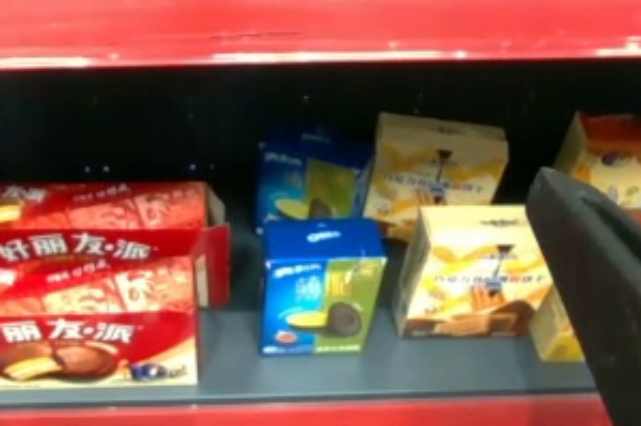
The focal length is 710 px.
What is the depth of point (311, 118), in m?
0.735
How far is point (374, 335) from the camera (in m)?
0.677
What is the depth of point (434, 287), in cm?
61.5
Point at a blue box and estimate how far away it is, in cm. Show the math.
Location: (326, 253)
Opposite edges: (266, 286), (378, 286)
Size in the image = 378 - 266 = 112 px
Real size ≈ 9.5 cm
Distance = focal length × real size / size in the image = 710 × 9.5 / 112 = 60.2 cm
